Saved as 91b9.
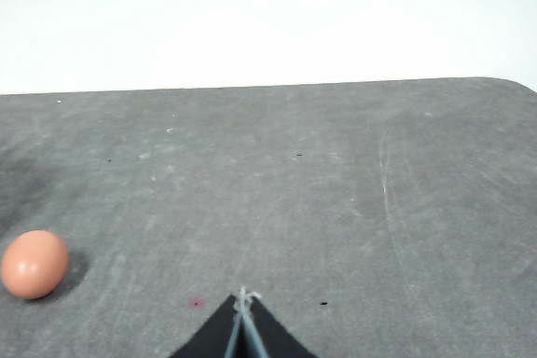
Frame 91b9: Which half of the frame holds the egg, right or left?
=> left
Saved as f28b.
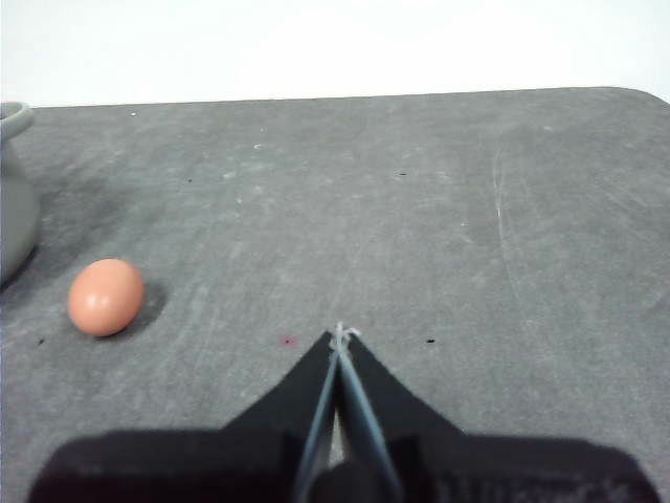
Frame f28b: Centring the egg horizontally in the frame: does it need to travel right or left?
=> right
